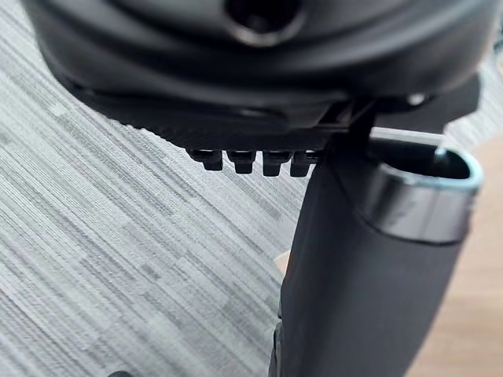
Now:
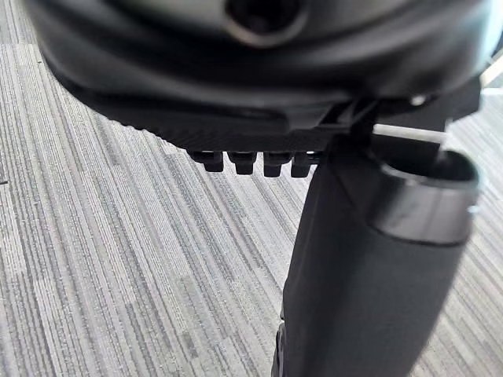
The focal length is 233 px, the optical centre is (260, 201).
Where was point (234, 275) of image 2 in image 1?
[172, 209]
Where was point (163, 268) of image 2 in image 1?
[102, 222]
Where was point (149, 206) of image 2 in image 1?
[63, 173]
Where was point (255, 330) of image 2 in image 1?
[203, 244]
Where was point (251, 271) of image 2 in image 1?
[186, 202]
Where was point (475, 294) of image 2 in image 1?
hidden
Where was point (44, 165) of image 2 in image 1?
out of view
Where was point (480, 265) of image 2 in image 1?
hidden
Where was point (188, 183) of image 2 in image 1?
[95, 141]
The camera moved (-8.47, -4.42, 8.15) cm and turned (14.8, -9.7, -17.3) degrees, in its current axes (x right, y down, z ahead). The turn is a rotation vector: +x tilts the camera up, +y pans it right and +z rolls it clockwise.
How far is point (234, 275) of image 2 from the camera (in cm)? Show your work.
Same point in image 1: (172, 209)
Lens distortion: small
Corrected for the turn = (172, 209) rotated by (-14.8, 9.7, 17.3) degrees = (205, 248)
Disparity in x = 205 - 234 = -29 px
Pixels from centre = 205 - 260 = -55 px
Depth = (focal length × move right - pixels from centre × move ahead) / disparity = (233 × (-8.47) - (-55) × 8.15) / (-29) = (-1973.51 - (-448.25)) / (-29) = -1525.26 / (-29) = 52.6 cm
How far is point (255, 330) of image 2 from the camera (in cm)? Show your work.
Same point in image 1: (203, 244)
Lens distortion: small
Corrected for the turn = (203, 244) rotated by (-14.8, 9.7, 17.3) degrees = (221, 293)
Disparity in y = 293 - 330 = -37 px
Pixels from centre = 293 - 201 = 92 px
Depth = (focal length × move down - pixels from centre × move ahead) / disparity = (233 × (-4.42) - 92 × 8.15) / (-37) = (-1029.86 - 749.8) / (-37) = -1779.66 / (-37) = 48.1 cm
